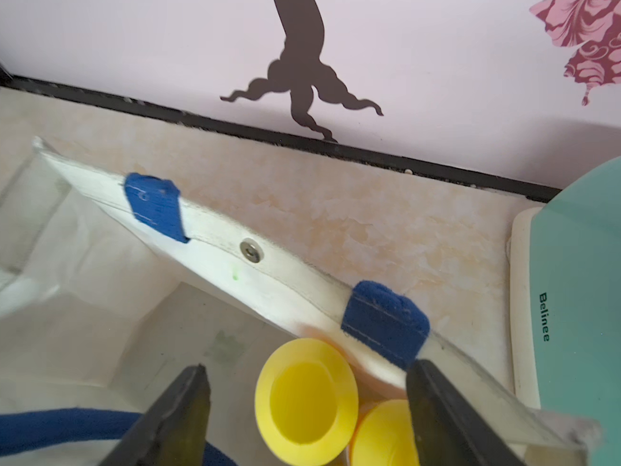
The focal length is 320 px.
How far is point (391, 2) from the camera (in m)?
0.341
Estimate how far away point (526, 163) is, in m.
0.468
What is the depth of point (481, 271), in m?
0.390
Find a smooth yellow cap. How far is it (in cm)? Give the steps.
Location: (299, 420)
Opposite edges: (254, 403), (357, 403)
Size in the image = 357 - 254 = 103 px
True size ~ 5.2 cm
Depth = focal length * true size / size in the image = 320 * 5.2 / 103 = 16.2 cm
